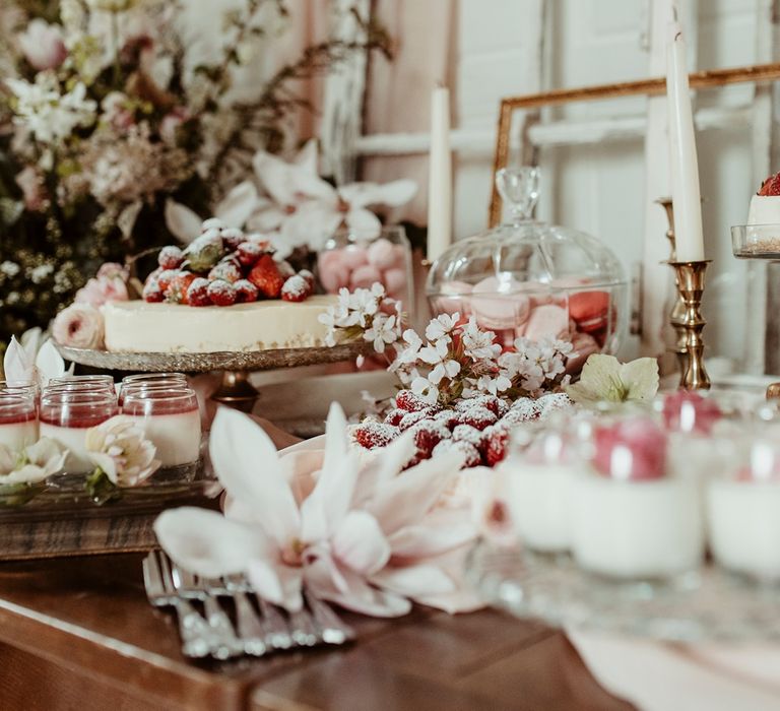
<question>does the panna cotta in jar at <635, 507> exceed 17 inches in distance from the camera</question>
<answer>Yes</answer>
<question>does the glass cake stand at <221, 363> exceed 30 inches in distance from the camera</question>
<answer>Yes</answer>
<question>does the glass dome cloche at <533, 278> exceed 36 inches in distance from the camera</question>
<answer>Yes</answer>
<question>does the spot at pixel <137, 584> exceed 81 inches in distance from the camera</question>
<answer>No</answer>
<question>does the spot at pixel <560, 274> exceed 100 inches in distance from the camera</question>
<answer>No</answer>
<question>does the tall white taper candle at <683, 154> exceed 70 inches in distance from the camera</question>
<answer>No</answer>
